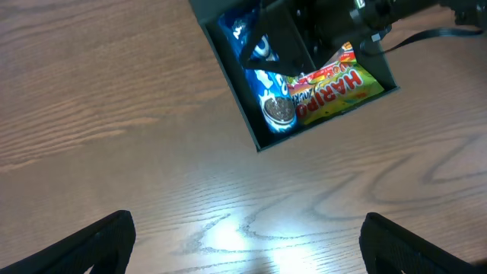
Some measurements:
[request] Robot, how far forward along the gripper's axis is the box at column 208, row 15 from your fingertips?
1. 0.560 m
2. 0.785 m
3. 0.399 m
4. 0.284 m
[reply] 4. 0.284 m
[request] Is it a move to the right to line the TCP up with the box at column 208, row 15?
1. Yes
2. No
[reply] 2. No
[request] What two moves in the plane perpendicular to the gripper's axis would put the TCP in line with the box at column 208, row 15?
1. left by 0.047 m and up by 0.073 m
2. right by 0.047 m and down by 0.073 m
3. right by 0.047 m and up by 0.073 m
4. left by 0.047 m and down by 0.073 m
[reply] 1. left by 0.047 m and up by 0.073 m
